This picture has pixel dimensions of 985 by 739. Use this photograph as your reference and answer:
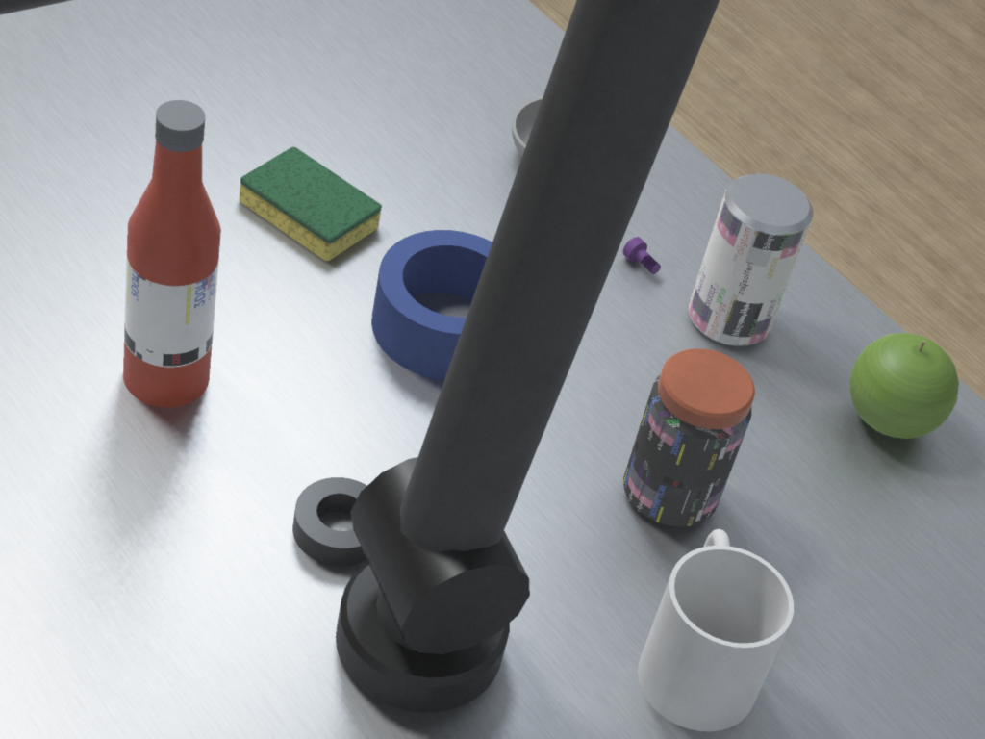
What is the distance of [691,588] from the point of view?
3.891ft

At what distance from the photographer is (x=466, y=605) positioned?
3.573ft

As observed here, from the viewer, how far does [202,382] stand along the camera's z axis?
129.5 cm

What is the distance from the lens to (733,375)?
1.236 metres

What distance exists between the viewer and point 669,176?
61.45 inches

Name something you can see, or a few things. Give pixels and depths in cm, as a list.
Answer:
- bottle (171, 267): 119.9 cm
- bolt (641, 254): 146.4 cm

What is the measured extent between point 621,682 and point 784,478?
0.229 metres

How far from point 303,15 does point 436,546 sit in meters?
0.710

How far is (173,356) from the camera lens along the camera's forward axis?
1.256 meters

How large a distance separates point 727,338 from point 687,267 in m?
0.090

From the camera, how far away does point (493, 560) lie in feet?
3.520

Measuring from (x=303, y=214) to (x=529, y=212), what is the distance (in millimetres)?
524

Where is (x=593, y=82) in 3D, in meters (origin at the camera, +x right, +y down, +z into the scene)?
(0.046, -0.132, 0.862)

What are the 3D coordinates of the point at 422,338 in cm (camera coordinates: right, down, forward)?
(-4.9, -2.2, 132.7)

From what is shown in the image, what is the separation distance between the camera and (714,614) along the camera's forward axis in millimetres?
1208

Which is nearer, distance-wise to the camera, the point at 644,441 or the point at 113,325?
the point at 644,441

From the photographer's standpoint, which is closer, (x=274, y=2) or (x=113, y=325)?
(x=113, y=325)

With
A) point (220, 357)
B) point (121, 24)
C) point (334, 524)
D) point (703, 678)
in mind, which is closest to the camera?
point (703, 678)
